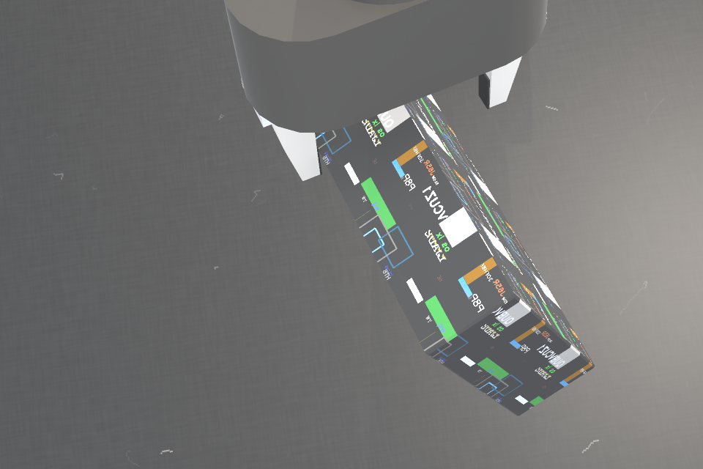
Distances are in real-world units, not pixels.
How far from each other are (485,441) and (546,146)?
0.544 ft

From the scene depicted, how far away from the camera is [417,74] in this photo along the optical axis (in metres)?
0.462

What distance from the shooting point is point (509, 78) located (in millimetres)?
525

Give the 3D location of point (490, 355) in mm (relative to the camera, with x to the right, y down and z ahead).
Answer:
(49, 42, 484)

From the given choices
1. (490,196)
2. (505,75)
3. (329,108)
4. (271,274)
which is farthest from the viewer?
(271,274)

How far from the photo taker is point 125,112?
0.749 meters

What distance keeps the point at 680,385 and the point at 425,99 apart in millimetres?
219

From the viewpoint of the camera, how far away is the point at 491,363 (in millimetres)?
489

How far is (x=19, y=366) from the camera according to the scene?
696 mm

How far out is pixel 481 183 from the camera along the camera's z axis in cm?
57.0

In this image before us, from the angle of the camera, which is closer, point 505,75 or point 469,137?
point 505,75

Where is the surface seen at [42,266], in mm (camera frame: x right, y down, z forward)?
(-161, 17, 716)

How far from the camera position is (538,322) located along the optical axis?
47.9cm

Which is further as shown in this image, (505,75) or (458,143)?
(458,143)

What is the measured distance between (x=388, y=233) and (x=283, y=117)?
57mm

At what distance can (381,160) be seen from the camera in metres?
0.499

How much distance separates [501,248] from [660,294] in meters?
0.236

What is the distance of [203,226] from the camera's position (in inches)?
28.50

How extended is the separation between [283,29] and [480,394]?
307mm

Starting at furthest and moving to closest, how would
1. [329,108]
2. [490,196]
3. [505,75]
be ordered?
[490,196] → [505,75] → [329,108]

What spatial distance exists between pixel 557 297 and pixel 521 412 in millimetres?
181

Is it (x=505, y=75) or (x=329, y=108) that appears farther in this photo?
(x=505, y=75)

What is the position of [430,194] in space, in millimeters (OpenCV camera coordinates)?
(28, -14, 485)
